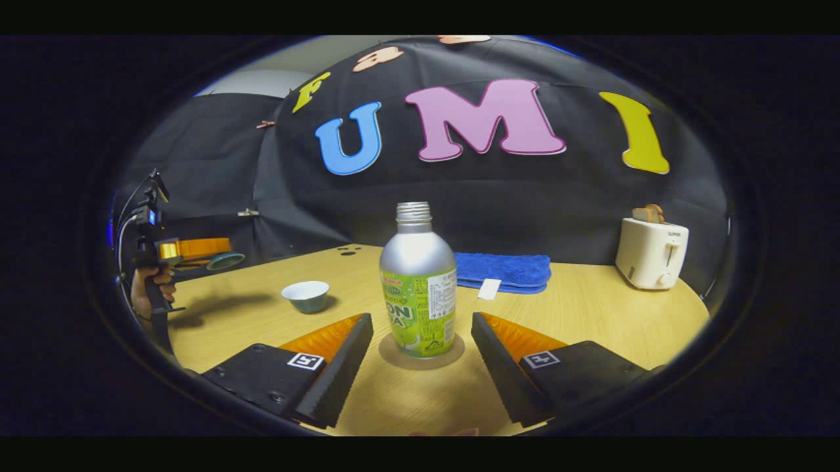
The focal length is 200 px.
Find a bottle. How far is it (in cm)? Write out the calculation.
Position in the image: (417, 281)
Edges: (381, 281), (456, 279)
Apparent size = sqrt((456 - 381)**2 + (281 - 279)**2) = 75 px
True size ~ 6.1 cm
Distance from the camera = focal length * true size / apparent size = 200 * 6.1 / 75 = 16.3 cm
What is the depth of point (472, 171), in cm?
42.8
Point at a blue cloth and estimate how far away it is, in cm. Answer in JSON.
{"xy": [503, 271], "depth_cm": 37.2}
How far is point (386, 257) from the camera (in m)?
0.15
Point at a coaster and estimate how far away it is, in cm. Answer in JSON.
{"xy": [424, 363], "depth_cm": 17.8}
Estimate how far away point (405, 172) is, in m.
0.50
